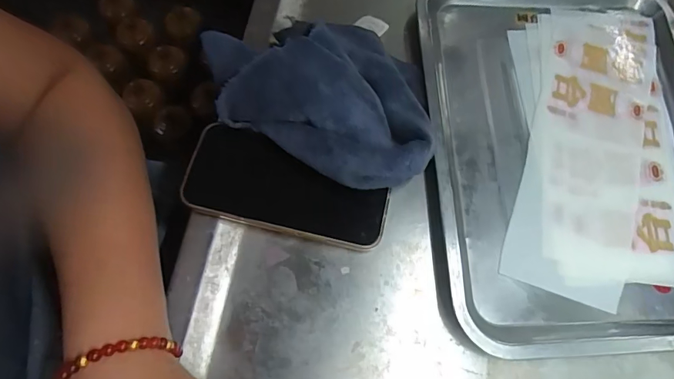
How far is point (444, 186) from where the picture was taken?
1.148ft

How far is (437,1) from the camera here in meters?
0.43

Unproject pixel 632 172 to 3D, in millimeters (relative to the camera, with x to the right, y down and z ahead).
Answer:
(265, -15, 381)

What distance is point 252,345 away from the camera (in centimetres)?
31.6

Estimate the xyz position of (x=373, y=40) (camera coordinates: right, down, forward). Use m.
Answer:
(0.033, -0.133, 0.390)

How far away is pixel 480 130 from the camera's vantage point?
0.39 metres

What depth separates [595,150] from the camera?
1.267 ft

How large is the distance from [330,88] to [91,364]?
0.724ft

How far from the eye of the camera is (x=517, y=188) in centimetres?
37.2

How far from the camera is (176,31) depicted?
953 mm

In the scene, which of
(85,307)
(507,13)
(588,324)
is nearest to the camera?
(85,307)

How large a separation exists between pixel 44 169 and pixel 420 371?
0.28 metres

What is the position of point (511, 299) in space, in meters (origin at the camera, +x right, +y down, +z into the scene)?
(0.137, 0.086, 0.335)

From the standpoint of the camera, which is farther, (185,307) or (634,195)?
(634,195)

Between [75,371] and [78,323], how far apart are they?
0.076 ft

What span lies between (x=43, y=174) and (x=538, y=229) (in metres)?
0.35

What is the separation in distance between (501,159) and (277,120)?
0.650ft

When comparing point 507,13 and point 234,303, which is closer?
point 234,303

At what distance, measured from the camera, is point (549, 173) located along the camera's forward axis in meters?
0.38

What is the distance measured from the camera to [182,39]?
37.29 inches

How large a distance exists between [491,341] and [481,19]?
0.30m

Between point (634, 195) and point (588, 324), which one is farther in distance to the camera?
point (634, 195)

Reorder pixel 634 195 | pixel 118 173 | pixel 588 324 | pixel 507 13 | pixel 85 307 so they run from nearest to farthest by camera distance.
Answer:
pixel 85 307, pixel 118 173, pixel 588 324, pixel 634 195, pixel 507 13
